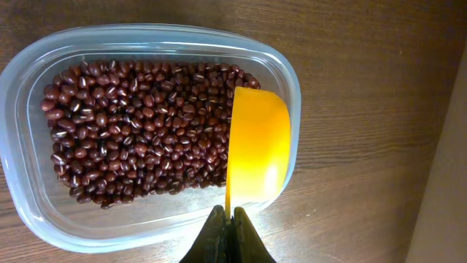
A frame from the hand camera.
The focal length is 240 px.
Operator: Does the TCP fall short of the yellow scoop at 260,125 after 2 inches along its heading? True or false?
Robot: false
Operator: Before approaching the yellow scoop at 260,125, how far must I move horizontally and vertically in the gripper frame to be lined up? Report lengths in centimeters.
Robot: right 1.2, up 3.1
